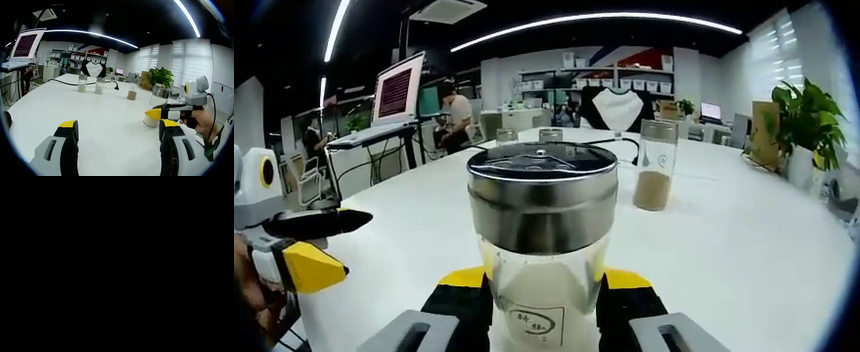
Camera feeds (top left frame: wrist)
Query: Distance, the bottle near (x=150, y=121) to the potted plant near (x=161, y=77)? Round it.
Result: Roughly 0.82 m.
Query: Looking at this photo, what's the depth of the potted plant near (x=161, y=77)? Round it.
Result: Roughly 0.85 m.
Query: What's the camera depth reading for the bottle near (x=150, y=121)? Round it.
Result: Roughly 0.20 m.
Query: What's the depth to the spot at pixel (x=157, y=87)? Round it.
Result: Roughly 0.20 m.
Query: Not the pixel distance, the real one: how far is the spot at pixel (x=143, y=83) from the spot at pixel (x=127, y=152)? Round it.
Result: Roughly 0.99 m.
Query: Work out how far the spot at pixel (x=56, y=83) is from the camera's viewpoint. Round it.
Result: Roughly 0.37 m.
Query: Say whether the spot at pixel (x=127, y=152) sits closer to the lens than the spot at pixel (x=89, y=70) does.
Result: Yes.
